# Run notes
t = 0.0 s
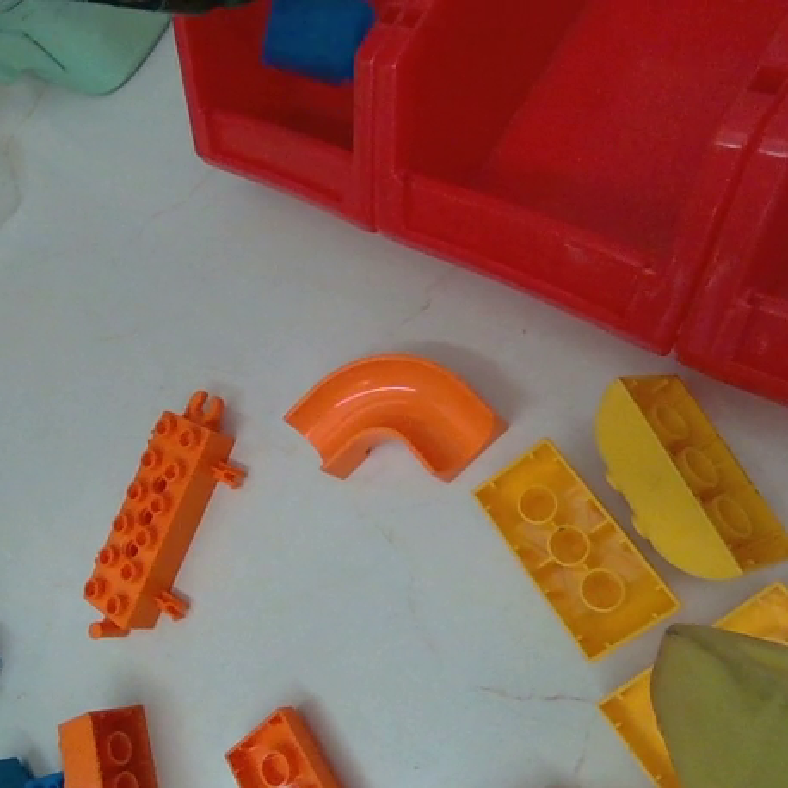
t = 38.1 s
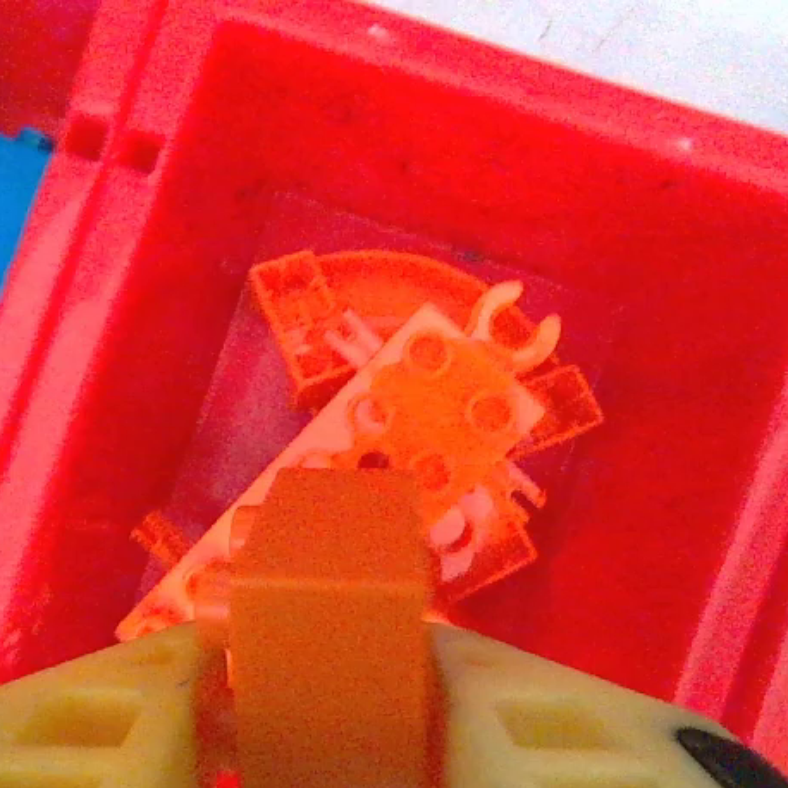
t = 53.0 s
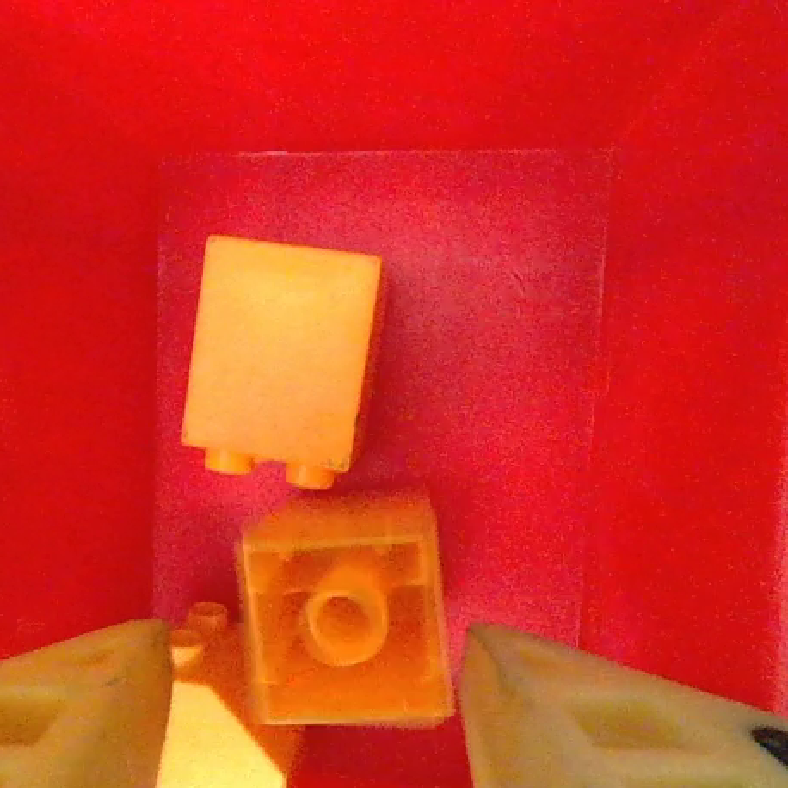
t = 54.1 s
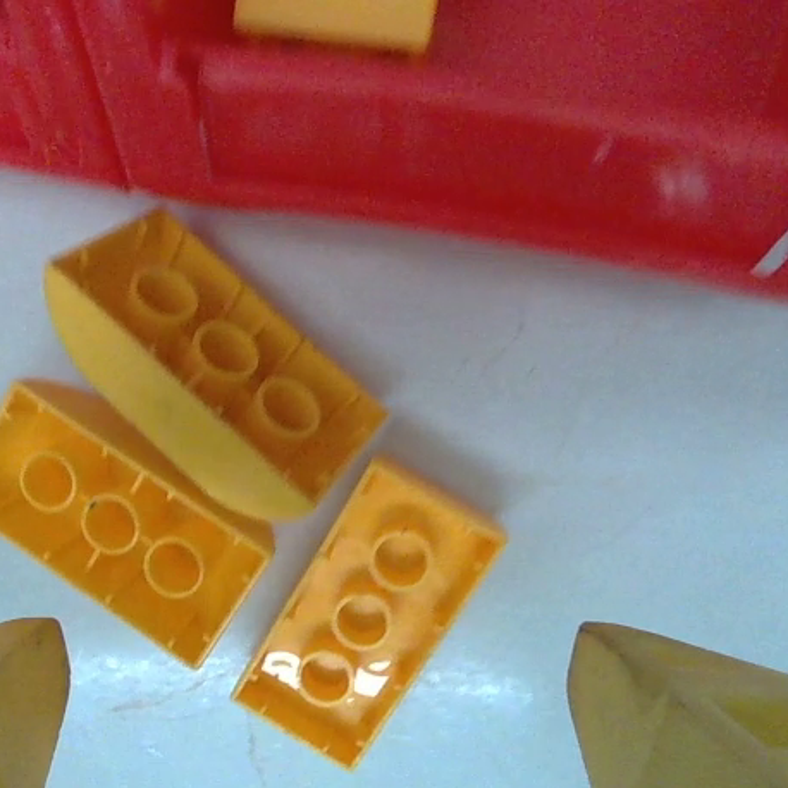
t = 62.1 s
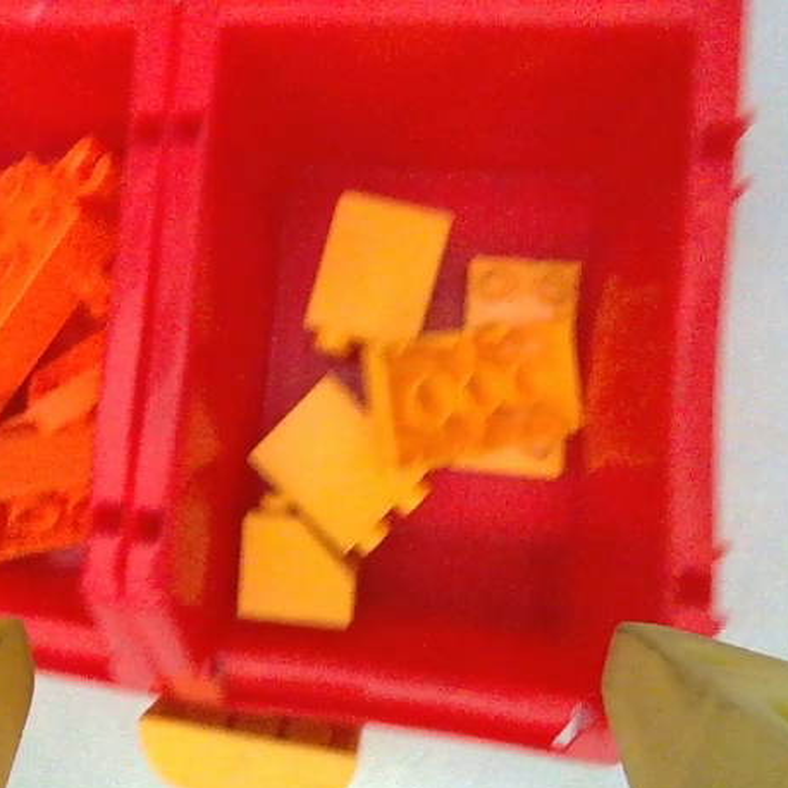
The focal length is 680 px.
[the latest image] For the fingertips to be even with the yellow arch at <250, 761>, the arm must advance 6 centimeters.
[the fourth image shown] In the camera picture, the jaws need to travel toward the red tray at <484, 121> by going up.
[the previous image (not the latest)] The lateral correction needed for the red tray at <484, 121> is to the right.
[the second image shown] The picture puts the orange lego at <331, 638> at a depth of 7 centimeters.
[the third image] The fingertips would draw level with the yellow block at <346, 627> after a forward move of 2 centimeters.
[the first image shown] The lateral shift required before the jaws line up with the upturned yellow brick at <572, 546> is 8 centimeters right.
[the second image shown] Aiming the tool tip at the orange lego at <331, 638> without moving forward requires 0 centimeters right and 2 centimeters up.
